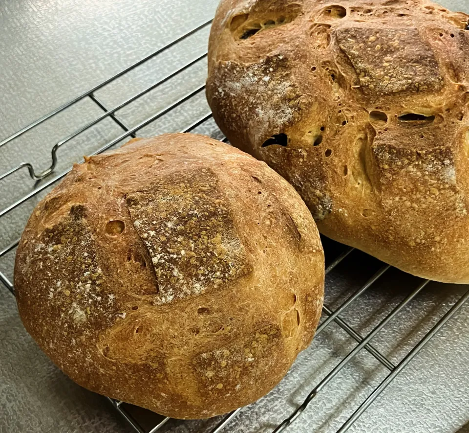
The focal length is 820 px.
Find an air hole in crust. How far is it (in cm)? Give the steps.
Pixel: (415, 118)
Edge pixels: (397, 117), (434, 119)
Size in the image = √((434 − 397)² + (119 − 117)²) = 37 px
Real size ≈ 2.4 cm
Depth = focal length × real size ÷ size in the image = 820 × 2.4 ÷ 37 = 53.2 cm
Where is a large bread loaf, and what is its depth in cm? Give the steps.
Pixel: (173, 276)
Edge pixels: (17, 263), (322, 288)
Size in the image = √((322 − 17)² + (288 − 263)²) = 306 px
Real size ≈ 17.5 cm
Depth = focal length × real size ÷ size in the image = 820 × 17.5 ÷ 306 = 46.9 cm
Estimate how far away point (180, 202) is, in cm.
46.8
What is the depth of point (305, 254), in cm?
49.4
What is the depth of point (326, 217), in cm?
54.4
